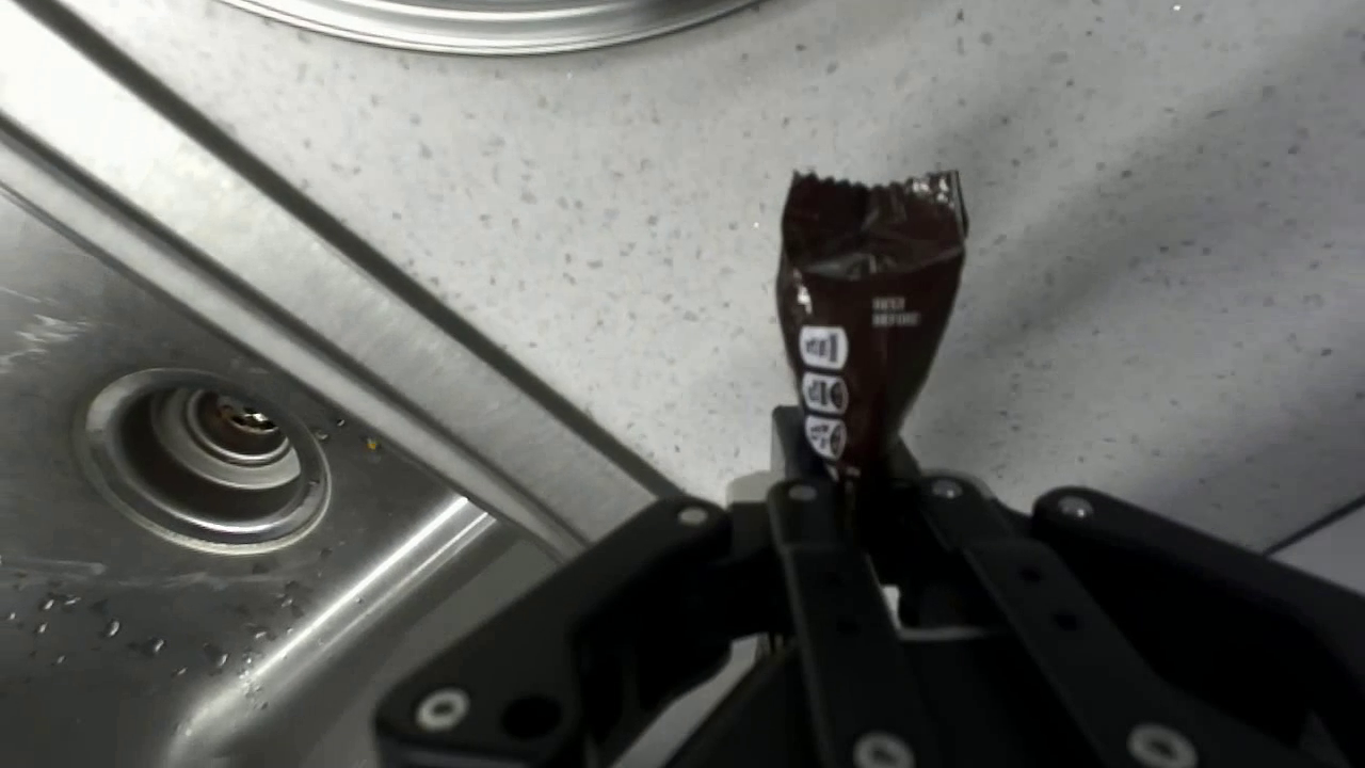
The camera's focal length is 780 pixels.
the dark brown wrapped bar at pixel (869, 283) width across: 28 millimetres.
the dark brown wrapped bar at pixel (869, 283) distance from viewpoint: 125 millimetres.
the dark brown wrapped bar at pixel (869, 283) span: 50 millimetres.
